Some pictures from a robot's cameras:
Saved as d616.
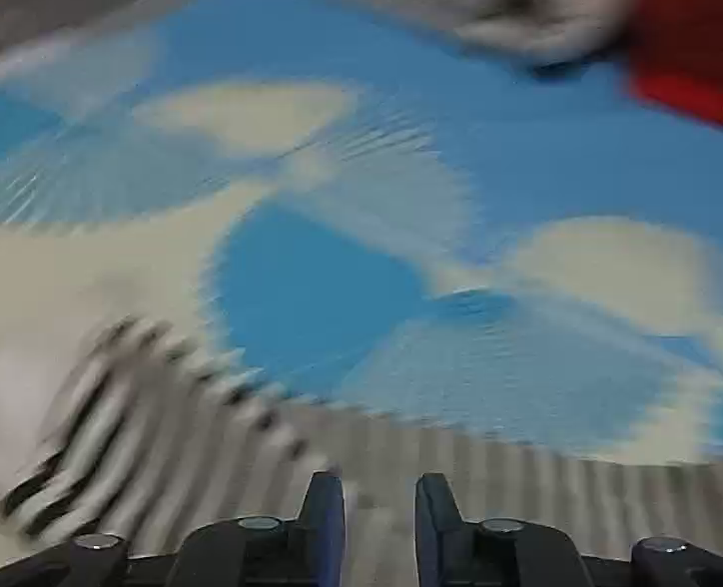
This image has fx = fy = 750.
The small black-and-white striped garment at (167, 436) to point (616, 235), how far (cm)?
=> about 34.8 centimetres
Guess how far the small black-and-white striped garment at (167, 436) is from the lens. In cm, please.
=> about 30.1 centimetres
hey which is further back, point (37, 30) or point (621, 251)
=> point (37, 30)
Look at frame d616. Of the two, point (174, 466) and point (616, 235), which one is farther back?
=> point (616, 235)
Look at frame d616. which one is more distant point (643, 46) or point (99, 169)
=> point (643, 46)
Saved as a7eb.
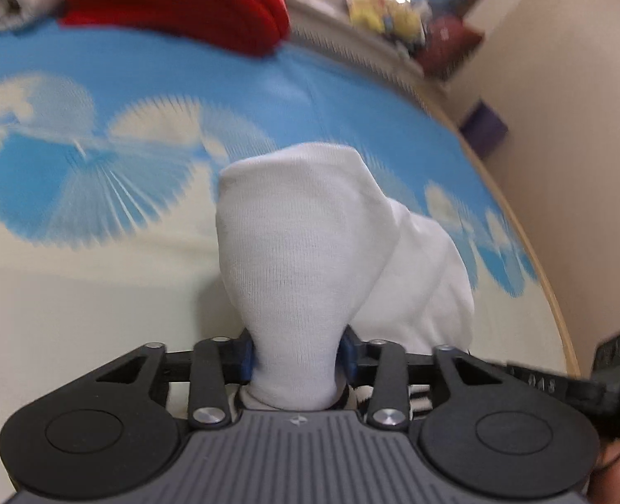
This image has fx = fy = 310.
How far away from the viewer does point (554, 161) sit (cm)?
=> about 98.2 centimetres
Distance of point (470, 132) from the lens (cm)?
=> about 125.7 centimetres
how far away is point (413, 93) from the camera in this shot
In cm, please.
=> about 128.4 centimetres
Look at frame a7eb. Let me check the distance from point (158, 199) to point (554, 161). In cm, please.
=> about 145.6 centimetres
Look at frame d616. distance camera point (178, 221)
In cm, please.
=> about 46.1 centimetres
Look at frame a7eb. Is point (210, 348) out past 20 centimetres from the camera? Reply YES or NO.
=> NO
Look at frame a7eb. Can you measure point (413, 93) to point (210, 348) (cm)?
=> about 153.2 centimetres
